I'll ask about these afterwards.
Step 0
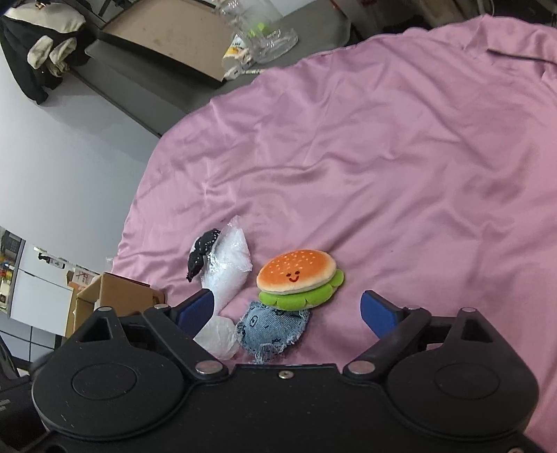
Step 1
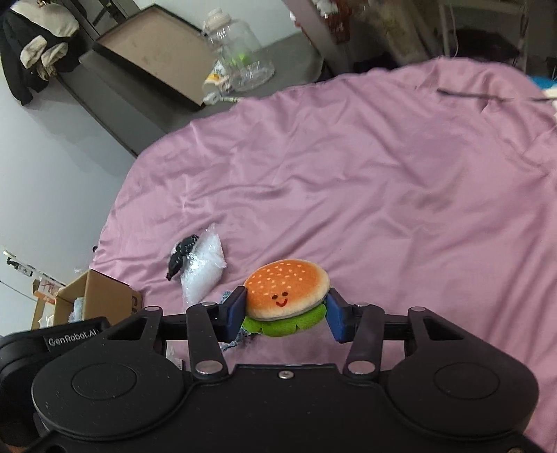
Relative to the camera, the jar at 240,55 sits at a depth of 52 centimeters.
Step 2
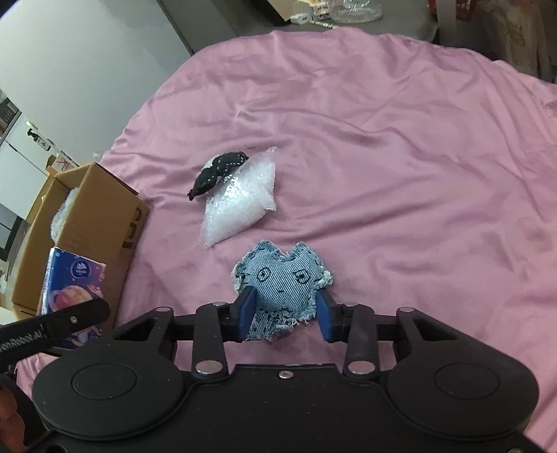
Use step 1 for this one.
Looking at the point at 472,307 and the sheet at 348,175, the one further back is the sheet at 348,175.
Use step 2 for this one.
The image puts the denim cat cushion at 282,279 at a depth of 14 centimeters.
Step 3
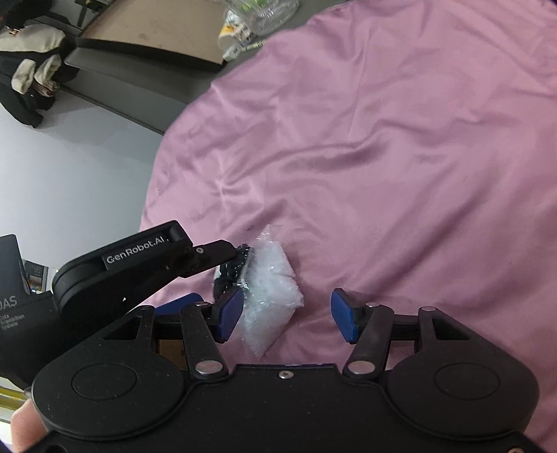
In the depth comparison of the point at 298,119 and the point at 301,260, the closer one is the point at 301,260.
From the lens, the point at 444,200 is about 12 centimeters away.
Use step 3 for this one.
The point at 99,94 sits 102 centimeters from the camera.
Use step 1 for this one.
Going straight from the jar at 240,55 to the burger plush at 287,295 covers 60 centimeters.
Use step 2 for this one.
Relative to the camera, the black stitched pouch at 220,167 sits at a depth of 23 centimeters.
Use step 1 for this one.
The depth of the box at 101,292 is 27 centimeters.
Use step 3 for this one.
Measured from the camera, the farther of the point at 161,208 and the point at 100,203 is the point at 100,203.
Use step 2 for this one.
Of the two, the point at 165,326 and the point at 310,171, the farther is the point at 310,171.
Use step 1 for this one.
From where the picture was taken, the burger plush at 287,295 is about 13 centimeters away.
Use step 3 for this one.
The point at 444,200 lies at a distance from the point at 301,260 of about 11 centimeters.
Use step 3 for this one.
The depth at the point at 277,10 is 37 centimeters.
